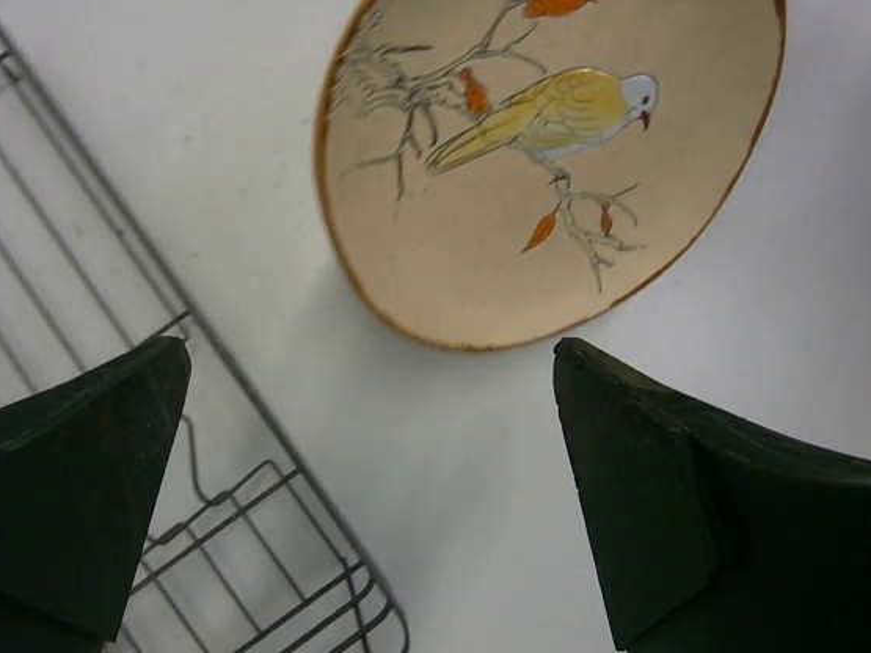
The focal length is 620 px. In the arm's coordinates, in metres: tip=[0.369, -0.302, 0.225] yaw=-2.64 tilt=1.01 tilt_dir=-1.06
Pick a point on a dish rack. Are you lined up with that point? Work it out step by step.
Dish rack: at (25, 277)
Spot straight below the gripper: (386, 356)
Offset right in the image ≈ -0.217 m
Offset up in the image ≈ 0.047 m
Image right, in the arm's axes = (cos(yaw), sin(yaw)) = (cos(-2.64), sin(-2.64)) = (-0.877, -0.481)
Image up, in the arm's axes = (-sin(yaw), cos(yaw)) = (0.481, -0.877)
Move = offset right * image right + offset up * image up = -0.217 * (-0.877, -0.481) + 0.047 * (0.481, -0.877) = (0.213, 0.063) m
Target = tip + move = (0.369, -0.302) + (0.213, 0.063) = (0.582, -0.239) m
Length of the move = sqrt(0.213^2 + 0.063^2) = 0.222 m
Lined up (within 0.02 m)? 0.222 >= 0.02, so no
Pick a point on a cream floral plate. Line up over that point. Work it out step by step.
Cream floral plate: at (548, 91)
Spot straight below the gripper: (386, 356)
Offset right in the image ≈ 0.066 m
Offset up in the image ≈ 0.101 m
Image right, in the arm's axes = (cos(yaw), sin(yaw)) = (cos(-2.64), sin(-2.64)) = (-0.877, -0.481)
Image up, in the arm's axes = (-sin(yaw), cos(yaw)) = (0.481, -0.877)
Move = offset right * image right + offset up * image up = 0.066 * (-0.877, -0.481) + 0.101 * (0.481, -0.877) = (-0.009, -0.120) m
Target = tip + move = (0.369, -0.302) + (-0.009, -0.120) = (0.360, -0.422) m
Length of the move = sqrt((-0.009)^2 + (-0.120)^2) = 0.120 m
Lined up before the move (within 0.02 m)? 0.120 >= 0.02, so no
